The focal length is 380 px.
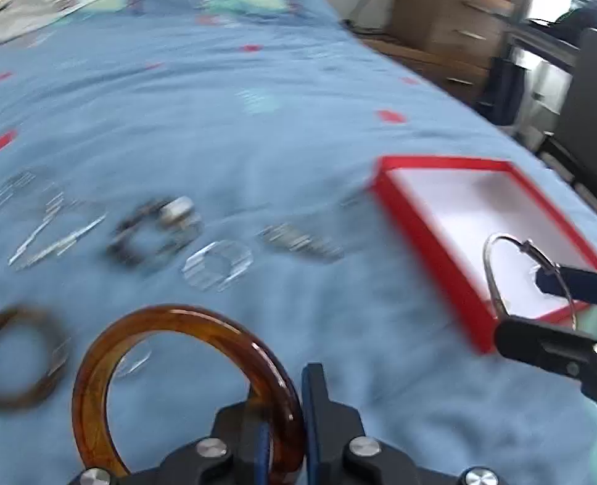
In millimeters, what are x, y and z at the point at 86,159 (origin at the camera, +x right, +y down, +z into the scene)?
(-213, -88, 334)

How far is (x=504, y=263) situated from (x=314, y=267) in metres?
0.197

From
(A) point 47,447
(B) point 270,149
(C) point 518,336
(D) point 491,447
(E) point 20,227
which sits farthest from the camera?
(B) point 270,149

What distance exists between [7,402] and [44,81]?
1.910 ft

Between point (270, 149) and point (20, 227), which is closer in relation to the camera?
point (20, 227)

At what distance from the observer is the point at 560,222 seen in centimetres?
35.8

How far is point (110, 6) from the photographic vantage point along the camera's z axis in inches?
38.87

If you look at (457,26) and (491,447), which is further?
(457,26)

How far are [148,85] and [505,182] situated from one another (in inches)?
20.27

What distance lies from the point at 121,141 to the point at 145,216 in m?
0.135

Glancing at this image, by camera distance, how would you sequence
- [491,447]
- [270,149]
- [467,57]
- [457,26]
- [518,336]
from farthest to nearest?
[467,57], [457,26], [270,149], [491,447], [518,336]

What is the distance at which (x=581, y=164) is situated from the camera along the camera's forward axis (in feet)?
3.073

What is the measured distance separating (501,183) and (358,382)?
13.43 inches

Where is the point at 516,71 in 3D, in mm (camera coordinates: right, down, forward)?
(1044, -843, 1469)

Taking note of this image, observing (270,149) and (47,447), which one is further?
(270,149)

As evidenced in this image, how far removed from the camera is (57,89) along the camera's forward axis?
0.472 meters

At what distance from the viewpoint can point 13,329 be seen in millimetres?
195

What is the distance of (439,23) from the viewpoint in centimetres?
148.2

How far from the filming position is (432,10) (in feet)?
4.845

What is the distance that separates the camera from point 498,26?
1.542 meters

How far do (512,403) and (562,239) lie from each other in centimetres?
23.5

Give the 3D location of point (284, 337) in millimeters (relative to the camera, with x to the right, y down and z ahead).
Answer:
(-9, 59, 232)

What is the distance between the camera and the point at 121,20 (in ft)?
3.045
